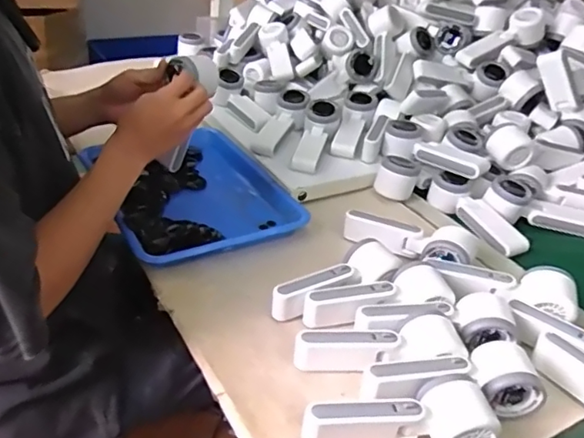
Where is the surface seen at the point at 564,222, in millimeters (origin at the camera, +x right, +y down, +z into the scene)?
(390, 6, 845)

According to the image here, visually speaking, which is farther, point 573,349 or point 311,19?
point 311,19

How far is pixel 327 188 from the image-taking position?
843 mm

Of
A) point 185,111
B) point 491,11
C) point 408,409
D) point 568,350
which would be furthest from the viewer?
point 491,11

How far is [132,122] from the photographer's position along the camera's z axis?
24.29 inches

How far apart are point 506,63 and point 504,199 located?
328mm

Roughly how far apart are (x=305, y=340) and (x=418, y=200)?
1.287 ft

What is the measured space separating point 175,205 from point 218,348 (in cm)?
27.7

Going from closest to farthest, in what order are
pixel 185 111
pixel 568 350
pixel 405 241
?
pixel 568 350 → pixel 185 111 → pixel 405 241

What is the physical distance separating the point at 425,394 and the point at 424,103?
60.0 cm

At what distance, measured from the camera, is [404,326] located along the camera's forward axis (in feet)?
1.91

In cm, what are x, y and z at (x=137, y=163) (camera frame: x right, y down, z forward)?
(-18.2, -6.5, 61.8)

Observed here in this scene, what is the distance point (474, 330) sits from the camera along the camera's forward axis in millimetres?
591

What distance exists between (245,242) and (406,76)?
19.90 inches

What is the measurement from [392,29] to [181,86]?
0.57 m

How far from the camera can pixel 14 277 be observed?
0.44m

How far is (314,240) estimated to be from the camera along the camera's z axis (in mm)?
757

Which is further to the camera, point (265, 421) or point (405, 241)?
point (405, 241)

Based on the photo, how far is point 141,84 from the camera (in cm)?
73.8

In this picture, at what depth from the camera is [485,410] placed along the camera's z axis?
495 millimetres

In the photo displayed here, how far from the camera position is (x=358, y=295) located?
2.044 feet

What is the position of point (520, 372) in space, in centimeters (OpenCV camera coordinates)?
(20.9, 14.3, 53.5)

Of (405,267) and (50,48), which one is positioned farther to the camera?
(50,48)
